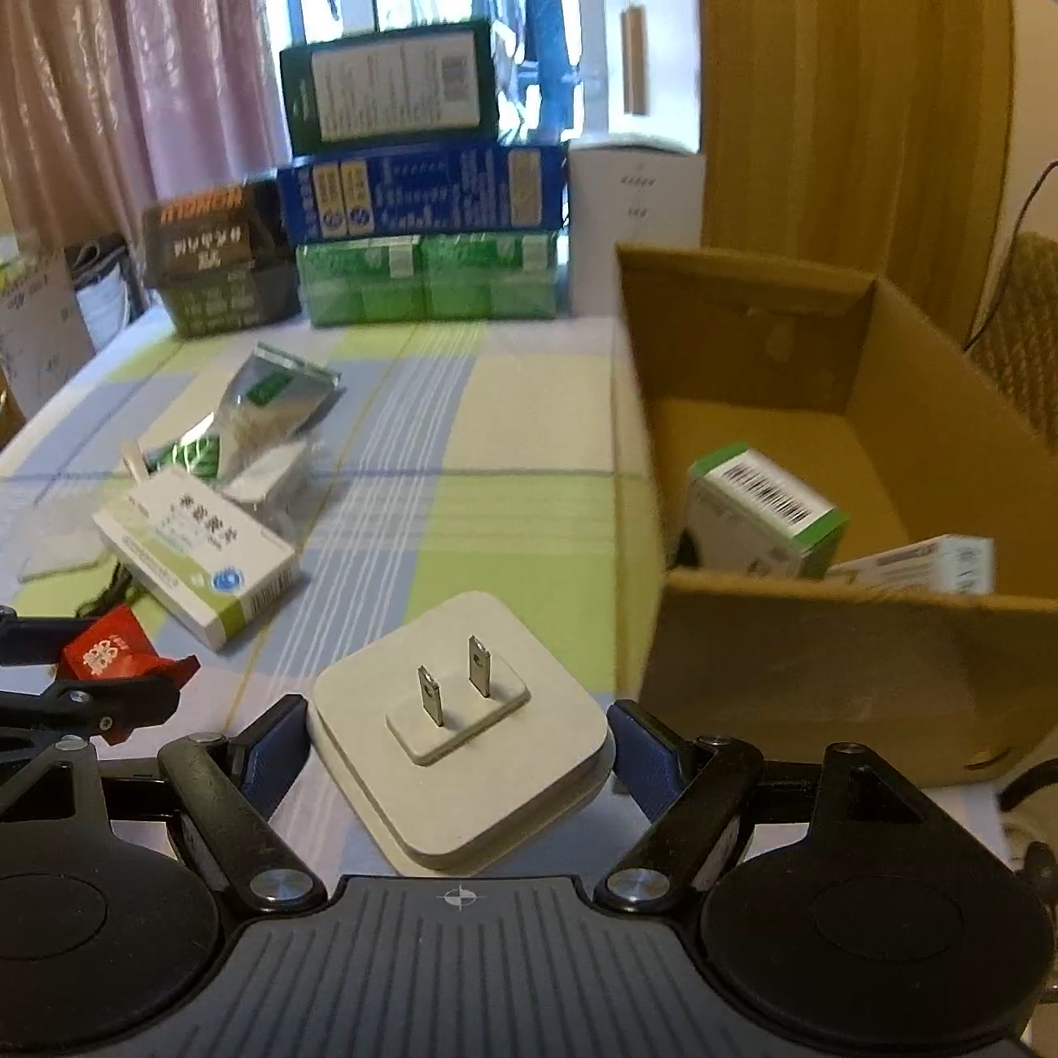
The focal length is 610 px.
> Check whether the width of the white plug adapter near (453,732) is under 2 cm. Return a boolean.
False
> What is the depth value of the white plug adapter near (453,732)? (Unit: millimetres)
113 mm.
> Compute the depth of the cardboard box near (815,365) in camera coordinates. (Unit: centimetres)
39.3 cm.
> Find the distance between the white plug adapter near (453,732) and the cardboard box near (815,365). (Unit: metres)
0.433 m.
